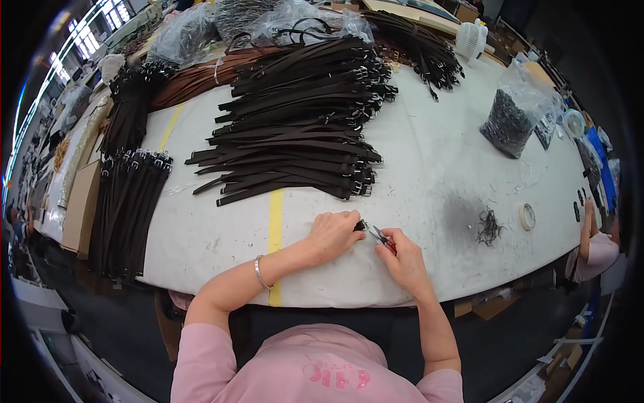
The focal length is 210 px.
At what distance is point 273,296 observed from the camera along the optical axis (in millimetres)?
335

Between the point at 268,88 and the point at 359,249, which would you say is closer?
the point at 359,249

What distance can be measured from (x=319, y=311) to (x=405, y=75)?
757 mm

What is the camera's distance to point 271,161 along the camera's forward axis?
0.400 meters

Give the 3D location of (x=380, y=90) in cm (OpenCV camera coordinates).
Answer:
(15.5, -28.6, 44.4)

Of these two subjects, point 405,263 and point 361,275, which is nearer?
point 405,263

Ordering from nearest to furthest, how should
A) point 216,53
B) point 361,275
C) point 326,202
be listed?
point 361,275 → point 326,202 → point 216,53

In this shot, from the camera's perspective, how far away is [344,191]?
387mm

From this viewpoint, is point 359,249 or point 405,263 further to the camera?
point 359,249

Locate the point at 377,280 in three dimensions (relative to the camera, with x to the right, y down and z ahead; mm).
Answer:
(107, 138, 349)

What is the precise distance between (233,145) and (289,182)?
0.148 meters

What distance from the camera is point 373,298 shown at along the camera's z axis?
13.31 inches

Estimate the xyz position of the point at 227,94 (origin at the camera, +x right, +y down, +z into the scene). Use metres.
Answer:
(-0.258, -0.310, 0.479)

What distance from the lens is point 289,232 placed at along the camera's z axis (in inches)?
14.78

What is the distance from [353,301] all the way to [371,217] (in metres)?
0.163

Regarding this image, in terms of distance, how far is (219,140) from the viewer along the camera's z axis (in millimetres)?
402

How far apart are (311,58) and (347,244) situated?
430mm

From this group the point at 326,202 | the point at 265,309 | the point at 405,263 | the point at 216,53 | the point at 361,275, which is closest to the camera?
the point at 405,263

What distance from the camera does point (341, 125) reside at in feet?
1.376

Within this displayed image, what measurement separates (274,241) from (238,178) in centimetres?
15.2

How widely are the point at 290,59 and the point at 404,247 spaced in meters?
0.483

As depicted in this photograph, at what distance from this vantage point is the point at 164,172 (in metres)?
0.407

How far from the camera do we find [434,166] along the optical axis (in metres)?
0.436
